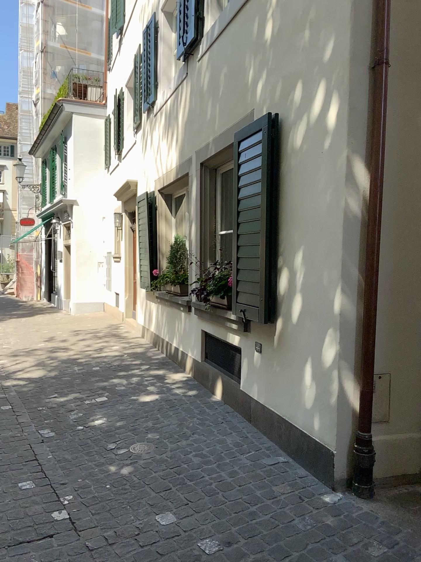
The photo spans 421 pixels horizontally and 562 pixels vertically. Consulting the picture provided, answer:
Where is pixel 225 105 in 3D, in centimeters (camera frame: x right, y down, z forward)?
(13, -162, 437)

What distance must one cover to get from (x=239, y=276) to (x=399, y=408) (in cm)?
156

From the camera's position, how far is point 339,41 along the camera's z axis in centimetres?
275

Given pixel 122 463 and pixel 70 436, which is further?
pixel 70 436

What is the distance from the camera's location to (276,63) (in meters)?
3.44

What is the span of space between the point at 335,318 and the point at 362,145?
1.02 m

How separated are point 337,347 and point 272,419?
38.4 inches

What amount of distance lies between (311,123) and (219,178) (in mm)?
1786

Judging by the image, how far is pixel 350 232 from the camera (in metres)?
2.71

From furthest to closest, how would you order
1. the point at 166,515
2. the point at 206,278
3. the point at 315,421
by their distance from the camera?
1. the point at 206,278
2. the point at 315,421
3. the point at 166,515

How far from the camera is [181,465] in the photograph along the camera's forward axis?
10.3ft

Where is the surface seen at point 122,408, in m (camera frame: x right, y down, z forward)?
(-0.81, 1.18, 4.31)

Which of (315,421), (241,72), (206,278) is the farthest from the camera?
(206,278)

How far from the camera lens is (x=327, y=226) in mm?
2869

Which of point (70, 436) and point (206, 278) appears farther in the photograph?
point (206, 278)

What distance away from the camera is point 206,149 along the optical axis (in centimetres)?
484

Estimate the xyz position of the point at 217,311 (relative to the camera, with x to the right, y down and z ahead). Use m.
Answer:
(0.06, 0.31, 4.54)

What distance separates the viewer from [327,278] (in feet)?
9.47

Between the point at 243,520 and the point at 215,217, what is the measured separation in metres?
3.00

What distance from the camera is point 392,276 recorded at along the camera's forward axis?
281 cm

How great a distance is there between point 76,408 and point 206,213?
91.7 inches

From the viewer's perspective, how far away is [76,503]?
2727 mm

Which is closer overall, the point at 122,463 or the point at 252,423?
the point at 122,463
